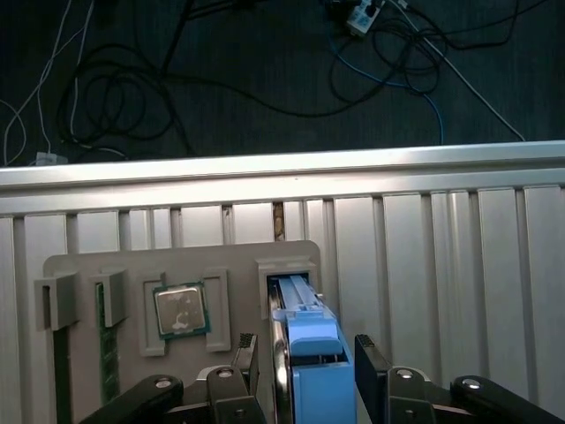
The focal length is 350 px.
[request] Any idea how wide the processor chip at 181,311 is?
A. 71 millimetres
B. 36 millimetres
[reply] B
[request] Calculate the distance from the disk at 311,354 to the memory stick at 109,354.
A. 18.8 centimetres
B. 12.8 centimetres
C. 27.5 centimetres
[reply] A
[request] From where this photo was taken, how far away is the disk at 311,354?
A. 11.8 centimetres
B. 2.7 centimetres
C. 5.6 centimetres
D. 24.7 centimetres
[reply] A
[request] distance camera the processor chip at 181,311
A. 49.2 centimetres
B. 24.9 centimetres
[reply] B
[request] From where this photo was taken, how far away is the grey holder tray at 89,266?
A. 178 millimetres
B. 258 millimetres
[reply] B
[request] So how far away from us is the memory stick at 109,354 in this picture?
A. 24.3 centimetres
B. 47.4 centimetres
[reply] A
